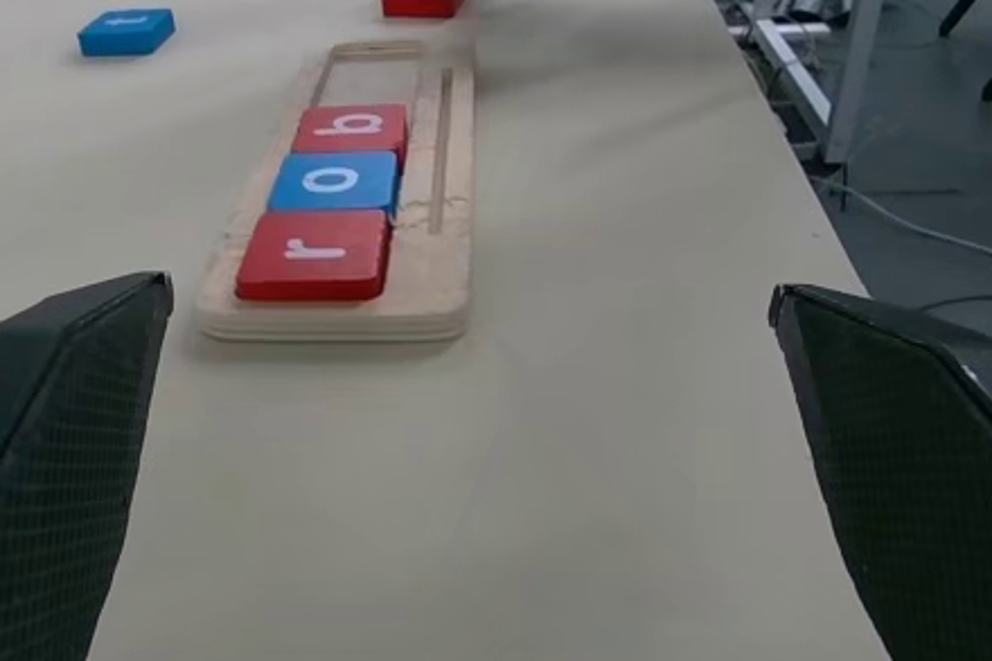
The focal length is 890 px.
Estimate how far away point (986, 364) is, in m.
0.07
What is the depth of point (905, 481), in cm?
7.5
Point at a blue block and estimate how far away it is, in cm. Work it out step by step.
Location: (125, 32)
Opposite edges: (80, 32), (174, 32)
Span in pixels = 174 - 80 = 94 px
Actual span ≈ 3.7 cm
Depth = focal length × actual span / span in pixels = 890 × 3.7 / 94 = 35.0 cm
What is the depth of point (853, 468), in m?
0.09
